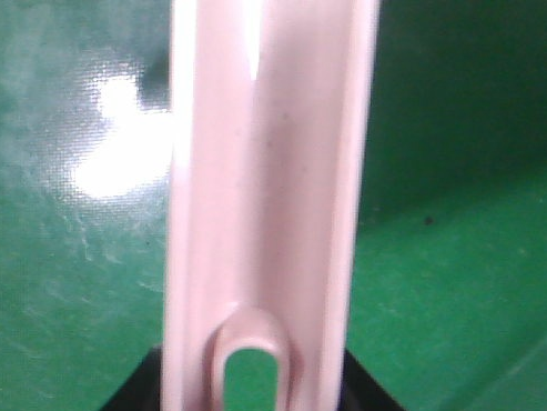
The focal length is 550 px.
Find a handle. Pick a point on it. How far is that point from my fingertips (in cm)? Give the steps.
Where the fingertips would meet: pixel (246, 378), depth ≈ 12.0 cm
Handle: pixel (260, 212), depth ≈ 11.6 cm
Forward = object depth − fingertip depth = 11.6 − 12.0 = -0.4 cm
Right of the fingertips ≈ 0.3 cm
Down from the fingertips ≈ -3.6 cm
Total distance = √(forward² + right² + down²) = √((-0.4)² + 0.3² + (-3.6)²) = 3.6 cm
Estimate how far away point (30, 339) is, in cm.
20.4
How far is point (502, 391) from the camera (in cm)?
20.1
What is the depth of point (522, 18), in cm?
14.4
